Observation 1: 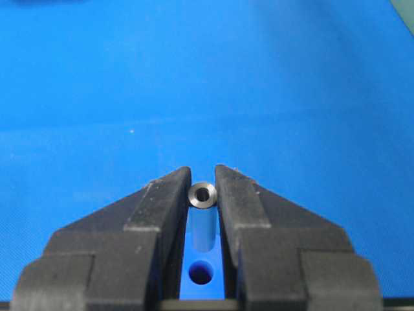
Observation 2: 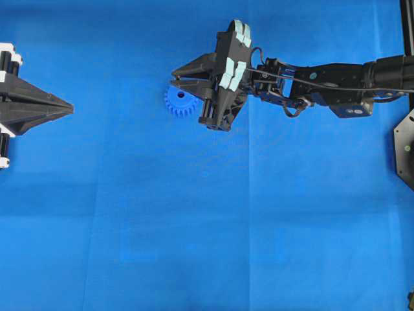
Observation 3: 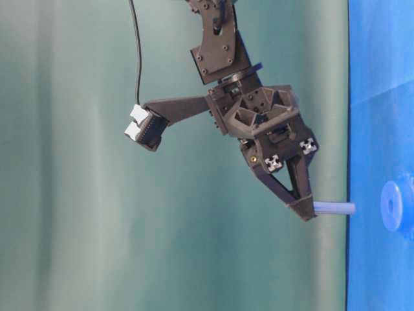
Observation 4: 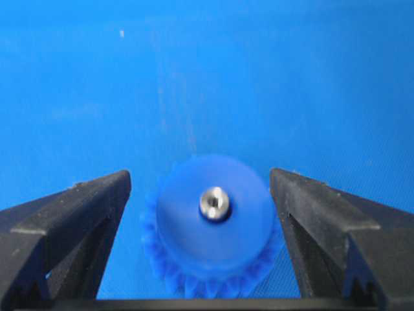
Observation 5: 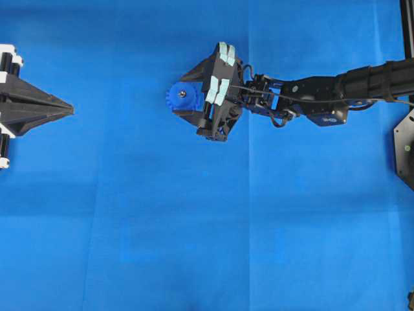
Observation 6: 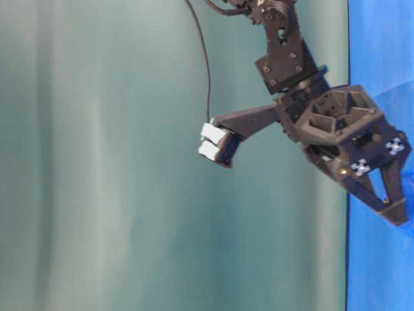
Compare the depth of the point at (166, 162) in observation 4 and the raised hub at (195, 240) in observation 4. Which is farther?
point at (166, 162) in observation 4

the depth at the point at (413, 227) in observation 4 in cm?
9.4

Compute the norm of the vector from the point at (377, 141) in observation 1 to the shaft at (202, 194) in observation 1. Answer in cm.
24.9

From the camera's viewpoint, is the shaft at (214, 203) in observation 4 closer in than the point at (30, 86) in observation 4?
yes

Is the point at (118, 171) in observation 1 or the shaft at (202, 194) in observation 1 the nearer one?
shaft at (202, 194) in observation 1

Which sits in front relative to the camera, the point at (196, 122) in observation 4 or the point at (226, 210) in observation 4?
point at (226, 210) in observation 4

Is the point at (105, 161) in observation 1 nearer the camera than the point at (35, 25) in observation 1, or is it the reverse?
point at (105, 161) in observation 1

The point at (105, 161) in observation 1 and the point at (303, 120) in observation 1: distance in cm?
16.4

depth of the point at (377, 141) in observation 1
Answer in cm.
34.1

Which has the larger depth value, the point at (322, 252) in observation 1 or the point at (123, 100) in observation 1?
point at (123, 100) in observation 1

